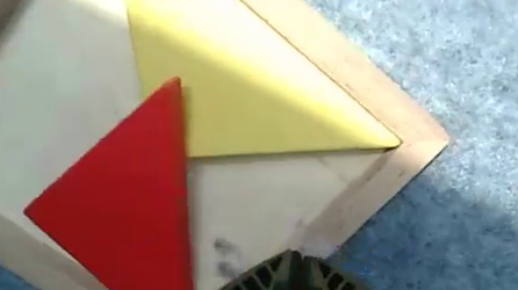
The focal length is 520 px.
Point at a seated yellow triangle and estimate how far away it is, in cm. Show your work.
Position in the image: (258, 99)
Edge pixels: (186, 120), (267, 26)
Size in pixels = sqrt((267 - 186)^2 + (120 - 26)^2) = 124 px
Physical size ≈ 3.4 cm
Depth = focal length * physical size / size in pixels = 520 * 3.4 / 124 = 14.3 cm
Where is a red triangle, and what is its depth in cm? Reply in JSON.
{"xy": [114, 210], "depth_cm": 15.0}
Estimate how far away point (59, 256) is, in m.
0.165
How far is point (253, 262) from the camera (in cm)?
16.7
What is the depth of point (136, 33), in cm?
13.7
